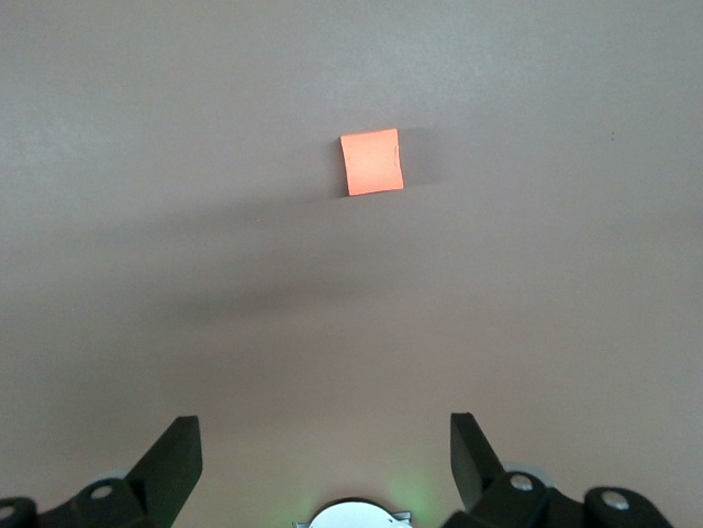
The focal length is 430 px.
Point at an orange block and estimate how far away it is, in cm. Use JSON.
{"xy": [371, 153], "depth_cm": 46.2}
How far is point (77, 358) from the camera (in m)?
0.58
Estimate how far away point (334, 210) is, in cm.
52.0
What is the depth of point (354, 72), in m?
0.47
